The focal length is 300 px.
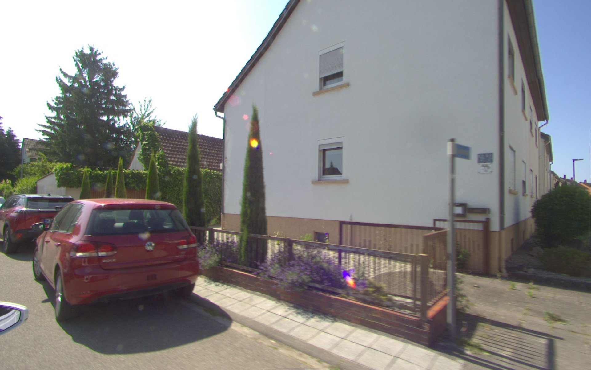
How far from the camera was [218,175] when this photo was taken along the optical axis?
58.4 feet

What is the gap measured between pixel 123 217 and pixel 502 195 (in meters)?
7.11

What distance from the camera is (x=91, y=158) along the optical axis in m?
35.0

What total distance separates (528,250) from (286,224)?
7.35 m

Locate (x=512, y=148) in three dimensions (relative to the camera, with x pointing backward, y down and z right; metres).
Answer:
(-8.24, -1.10, 5.91)

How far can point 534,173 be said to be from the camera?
14.4 meters

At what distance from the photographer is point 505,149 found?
6.37m

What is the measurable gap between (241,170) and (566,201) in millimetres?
10100

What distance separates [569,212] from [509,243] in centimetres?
208

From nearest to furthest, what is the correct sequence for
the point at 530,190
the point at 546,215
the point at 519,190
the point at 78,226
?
the point at 78,226, the point at 546,215, the point at 519,190, the point at 530,190

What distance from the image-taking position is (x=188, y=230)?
4.39 meters

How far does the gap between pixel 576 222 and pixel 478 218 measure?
11.5 ft

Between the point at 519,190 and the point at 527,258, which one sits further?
the point at 519,190

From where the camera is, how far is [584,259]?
18.8 ft

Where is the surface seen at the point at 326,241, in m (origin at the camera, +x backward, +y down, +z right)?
(-9.17, 1.47, 0.93)

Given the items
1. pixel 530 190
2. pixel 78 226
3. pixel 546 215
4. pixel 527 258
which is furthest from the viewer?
pixel 530 190

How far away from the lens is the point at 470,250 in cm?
652

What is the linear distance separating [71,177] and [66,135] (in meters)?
26.0

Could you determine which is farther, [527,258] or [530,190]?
[530,190]

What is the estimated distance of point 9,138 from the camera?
4011 cm

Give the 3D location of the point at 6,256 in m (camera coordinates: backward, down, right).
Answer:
(-7.18, 1.51, -6.86)

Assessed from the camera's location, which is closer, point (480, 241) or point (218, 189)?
point (480, 241)

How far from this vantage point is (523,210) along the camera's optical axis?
10.0m
